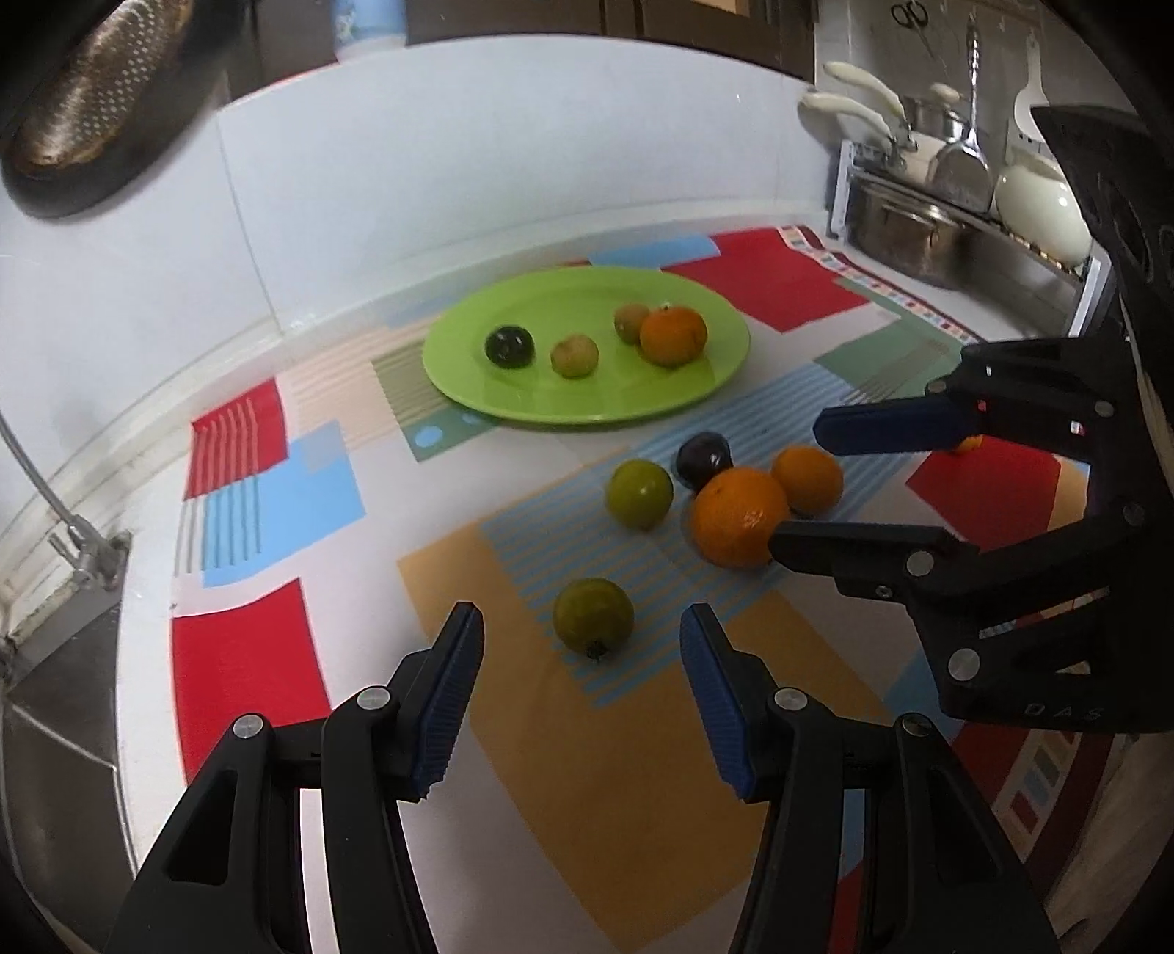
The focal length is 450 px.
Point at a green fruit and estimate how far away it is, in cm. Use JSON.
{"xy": [593, 610], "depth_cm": 14.4}
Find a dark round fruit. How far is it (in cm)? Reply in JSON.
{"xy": [507, 346], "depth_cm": 26.0}
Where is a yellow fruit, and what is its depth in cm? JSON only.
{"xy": [805, 472], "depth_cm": 17.8}
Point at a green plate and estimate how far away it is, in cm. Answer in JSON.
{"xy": [556, 303], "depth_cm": 33.3}
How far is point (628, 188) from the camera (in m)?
0.365
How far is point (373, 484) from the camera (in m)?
0.222
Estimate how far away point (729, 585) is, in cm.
17.2
